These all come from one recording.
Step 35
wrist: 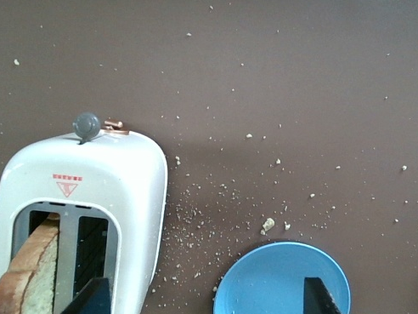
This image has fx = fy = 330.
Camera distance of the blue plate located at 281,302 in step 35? 47.6 cm
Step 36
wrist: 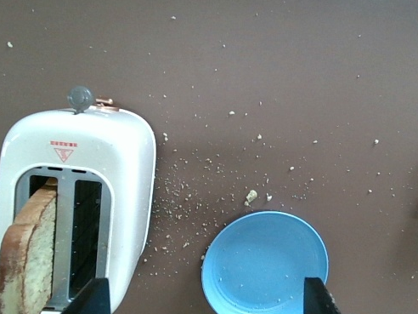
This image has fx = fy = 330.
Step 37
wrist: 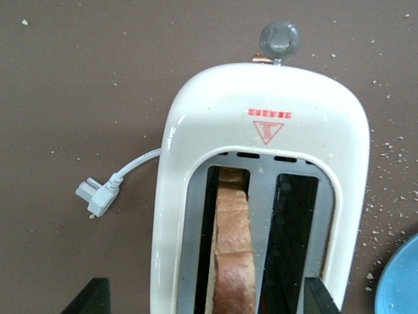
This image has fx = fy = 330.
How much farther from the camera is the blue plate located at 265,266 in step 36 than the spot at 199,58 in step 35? 8.7 cm
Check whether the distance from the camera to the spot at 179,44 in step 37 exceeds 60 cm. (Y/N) N
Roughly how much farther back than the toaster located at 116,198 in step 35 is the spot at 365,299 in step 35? 20.0 cm
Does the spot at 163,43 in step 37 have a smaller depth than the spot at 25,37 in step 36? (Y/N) Y
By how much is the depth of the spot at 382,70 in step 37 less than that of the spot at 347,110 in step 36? 16.0 cm
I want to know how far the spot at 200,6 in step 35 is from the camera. 41.9 cm
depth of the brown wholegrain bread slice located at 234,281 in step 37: 13.9 cm
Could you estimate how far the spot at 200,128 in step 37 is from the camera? 18.8 cm
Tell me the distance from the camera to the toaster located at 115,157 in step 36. 31.7 cm
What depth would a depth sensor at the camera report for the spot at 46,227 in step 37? 38.7 cm
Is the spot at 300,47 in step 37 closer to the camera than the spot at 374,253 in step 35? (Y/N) Y
